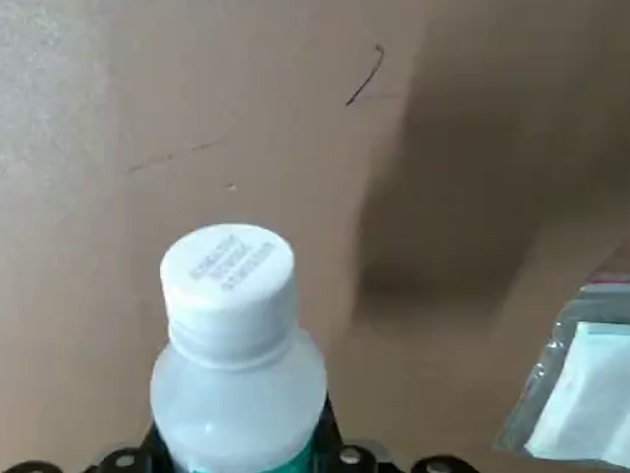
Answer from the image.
Say the depth of the surface at <129, 90>. (Unit: centimetres)
16.3
Which is the closer of the two, the surface at <402, 327> or the surface at <480, 58>?
surface at <480, 58>
How much farther from the viewer is the surface at <438, 268> than the surface at <373, 142>, in centimetres?
2.8
Where along the depth axis is the surface at <590, 215>, counting from the camera, in centimetres?
17.8
